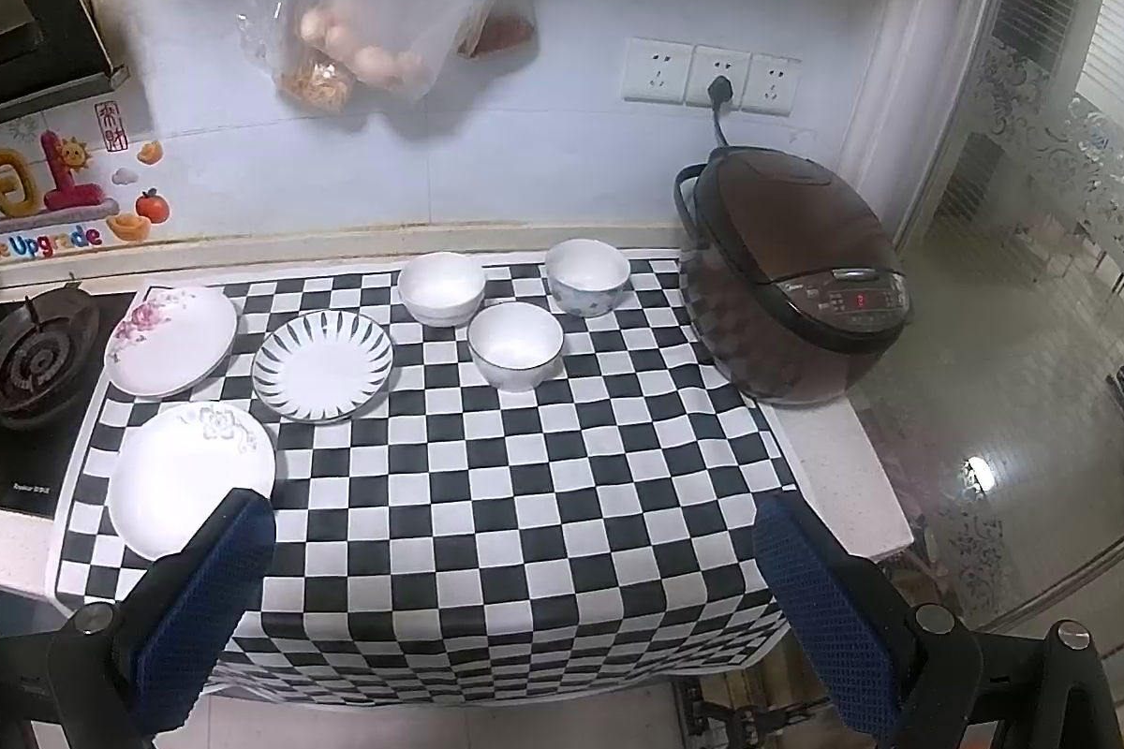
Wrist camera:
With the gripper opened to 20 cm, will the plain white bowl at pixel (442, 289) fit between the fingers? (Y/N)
Y
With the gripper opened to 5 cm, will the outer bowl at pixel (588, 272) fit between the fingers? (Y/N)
N
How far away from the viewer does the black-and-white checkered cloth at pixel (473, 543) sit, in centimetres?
54.5 cm
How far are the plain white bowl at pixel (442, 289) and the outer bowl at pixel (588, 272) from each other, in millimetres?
194 mm
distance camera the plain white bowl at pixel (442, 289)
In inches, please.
29.6 in
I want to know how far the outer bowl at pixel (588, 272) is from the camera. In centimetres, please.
76.1 cm
